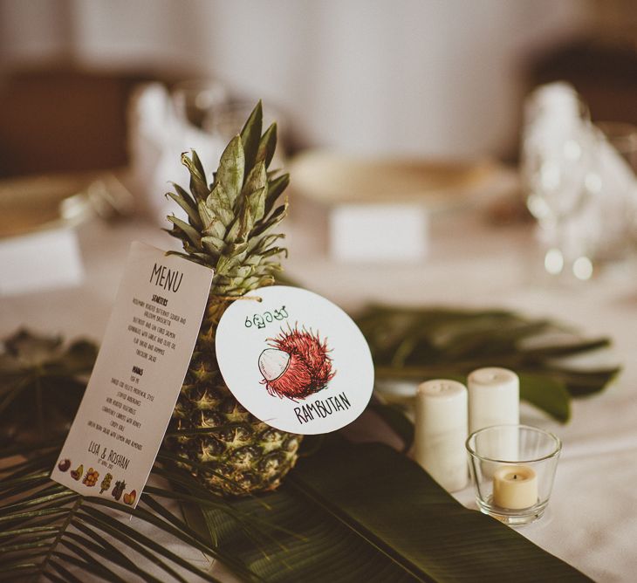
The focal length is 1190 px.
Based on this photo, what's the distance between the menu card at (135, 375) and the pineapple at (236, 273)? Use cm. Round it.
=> My estimate is 10 centimeters.
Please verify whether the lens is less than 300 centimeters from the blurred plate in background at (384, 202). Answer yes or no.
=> yes
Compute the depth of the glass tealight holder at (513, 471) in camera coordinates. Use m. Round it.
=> It's roughly 0.86 meters from the lens.
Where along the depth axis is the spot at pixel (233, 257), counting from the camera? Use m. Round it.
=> Estimated at 0.83 meters.
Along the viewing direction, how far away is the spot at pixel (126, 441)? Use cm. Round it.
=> About 85 centimeters.
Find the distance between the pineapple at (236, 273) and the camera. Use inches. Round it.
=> Depth: 33 inches.
